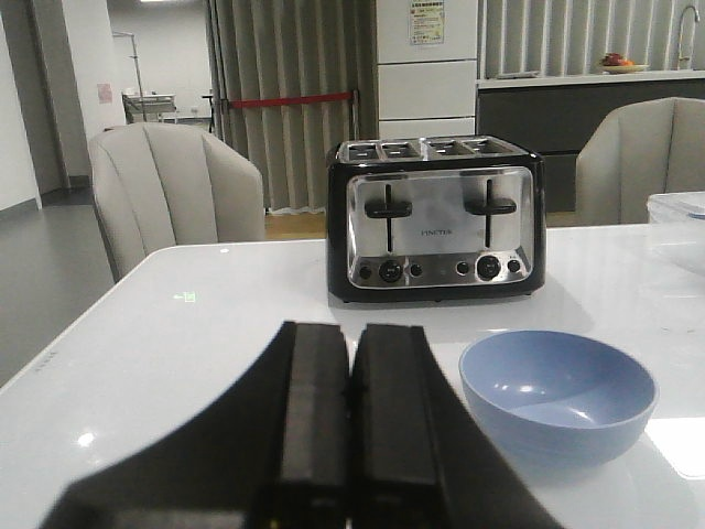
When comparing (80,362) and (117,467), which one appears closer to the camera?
(117,467)

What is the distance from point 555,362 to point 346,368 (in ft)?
1.317

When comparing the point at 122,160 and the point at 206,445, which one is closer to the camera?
the point at 206,445

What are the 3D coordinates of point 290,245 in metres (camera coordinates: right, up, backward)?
(-0.108, -0.009, -0.922)

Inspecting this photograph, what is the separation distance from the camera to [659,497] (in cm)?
35.3

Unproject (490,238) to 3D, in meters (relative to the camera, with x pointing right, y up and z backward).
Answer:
(0.161, 0.002, -0.632)

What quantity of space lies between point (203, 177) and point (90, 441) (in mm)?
1271

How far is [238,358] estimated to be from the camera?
0.552 m

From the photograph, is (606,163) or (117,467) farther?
(606,163)

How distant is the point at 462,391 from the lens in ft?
1.569

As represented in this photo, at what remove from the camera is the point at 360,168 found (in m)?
0.619

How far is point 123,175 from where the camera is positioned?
1492 mm

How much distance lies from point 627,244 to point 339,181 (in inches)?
19.36

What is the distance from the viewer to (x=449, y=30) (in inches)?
126.27

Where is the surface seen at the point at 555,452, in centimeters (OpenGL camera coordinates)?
(12.9, -13.5, -34.8)

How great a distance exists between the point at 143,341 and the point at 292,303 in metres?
0.178

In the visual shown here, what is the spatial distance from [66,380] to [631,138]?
164.0 centimetres

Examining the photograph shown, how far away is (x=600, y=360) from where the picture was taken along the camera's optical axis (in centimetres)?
43.4

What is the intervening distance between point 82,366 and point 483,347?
0.399m

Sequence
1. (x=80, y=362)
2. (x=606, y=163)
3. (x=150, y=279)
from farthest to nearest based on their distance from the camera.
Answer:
(x=606, y=163), (x=150, y=279), (x=80, y=362)

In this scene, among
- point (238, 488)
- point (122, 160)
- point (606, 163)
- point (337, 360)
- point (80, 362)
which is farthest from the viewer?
point (606, 163)

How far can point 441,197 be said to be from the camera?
62.2 centimetres

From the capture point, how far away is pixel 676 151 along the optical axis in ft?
5.298
